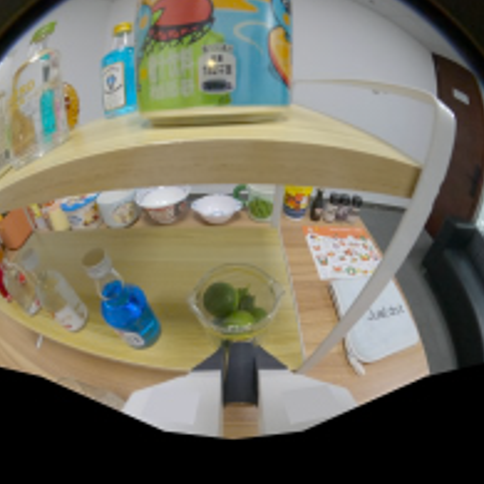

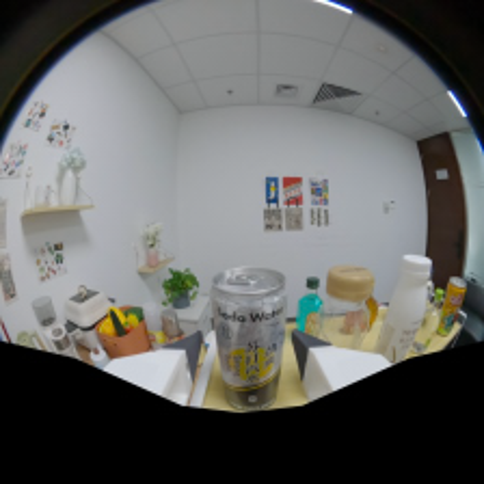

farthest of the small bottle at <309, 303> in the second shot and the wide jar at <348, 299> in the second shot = The small bottle
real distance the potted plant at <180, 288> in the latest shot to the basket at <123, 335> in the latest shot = 79.9 centimetres
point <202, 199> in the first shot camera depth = 58.0 centimetres
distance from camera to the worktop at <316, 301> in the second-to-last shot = 39.2 centimetres
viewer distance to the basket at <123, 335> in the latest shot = 48.0 centimetres
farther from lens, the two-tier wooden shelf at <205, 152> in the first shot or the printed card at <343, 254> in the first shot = The printed card
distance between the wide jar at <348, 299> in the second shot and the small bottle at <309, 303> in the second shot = 12.4 centimetres
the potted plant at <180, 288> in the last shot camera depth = 127.7 centimetres
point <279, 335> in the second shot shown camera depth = 11.9 centimetres
